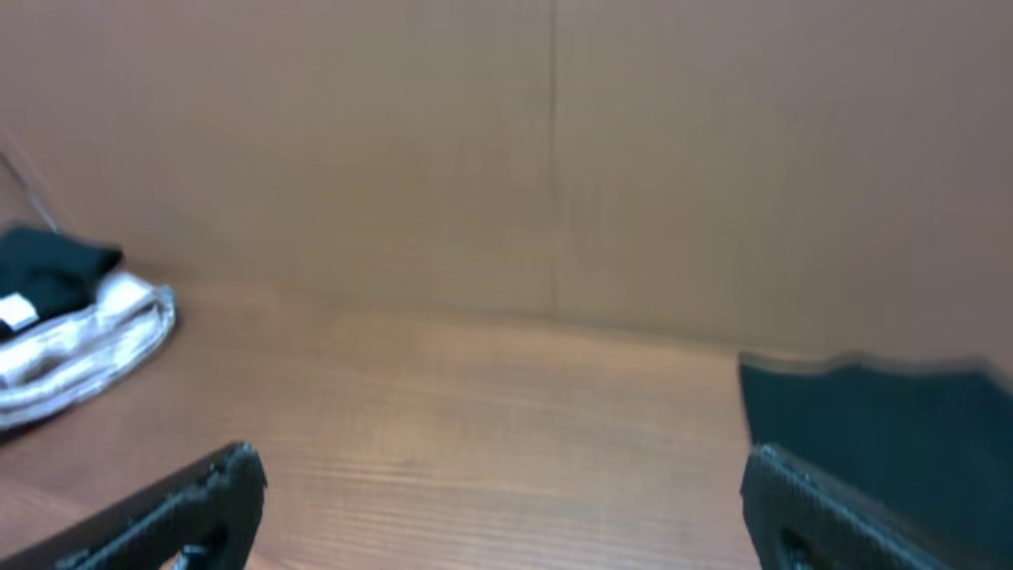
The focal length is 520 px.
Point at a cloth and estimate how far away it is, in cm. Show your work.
Location: (83, 349)
Endpoints: (59, 317), (104, 388)
Apparent span = sqrt((104 - 59)**2 + (388 - 317)**2) = 84 px
Physical span ~ 9.9 cm
Distance from the camera = focal length * physical span / apparent span = 520 * 9.9 / 84 = 61.3 cm
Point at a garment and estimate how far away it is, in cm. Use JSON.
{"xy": [54, 268], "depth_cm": 63.8}
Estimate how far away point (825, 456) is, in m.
0.484
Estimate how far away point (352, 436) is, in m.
0.552
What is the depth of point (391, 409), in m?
0.583
